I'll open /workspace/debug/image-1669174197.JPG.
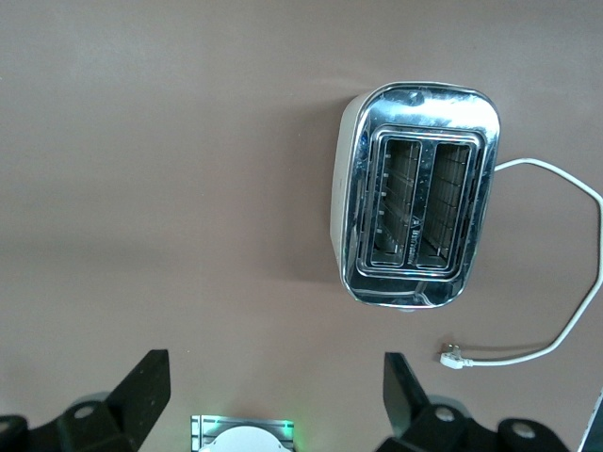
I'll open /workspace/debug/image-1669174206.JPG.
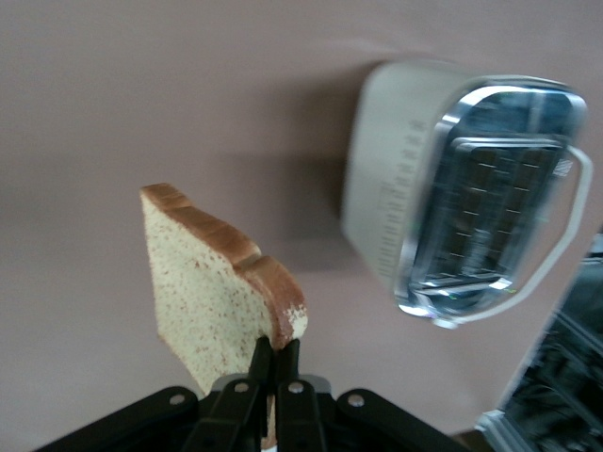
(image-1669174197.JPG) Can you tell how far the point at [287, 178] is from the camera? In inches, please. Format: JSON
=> {"answer_in": 22.0}
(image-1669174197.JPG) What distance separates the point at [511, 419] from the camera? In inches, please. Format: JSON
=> {"answer_in": 4.0}
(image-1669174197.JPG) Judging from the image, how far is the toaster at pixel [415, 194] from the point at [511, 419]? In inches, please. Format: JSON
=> {"answer_in": 12.0}
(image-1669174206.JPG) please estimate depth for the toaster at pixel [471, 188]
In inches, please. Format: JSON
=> {"answer_in": 13.2}
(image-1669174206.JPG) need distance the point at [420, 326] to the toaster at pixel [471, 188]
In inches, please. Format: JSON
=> {"answer_in": 16.7}
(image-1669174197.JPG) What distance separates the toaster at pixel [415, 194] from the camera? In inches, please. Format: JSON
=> {"answer_in": 15.2}
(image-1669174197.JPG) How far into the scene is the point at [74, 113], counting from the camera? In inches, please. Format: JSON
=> {"answer_in": 20.8}
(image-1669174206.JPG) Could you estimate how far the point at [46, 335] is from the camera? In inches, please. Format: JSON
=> {"answer_in": 19.0}
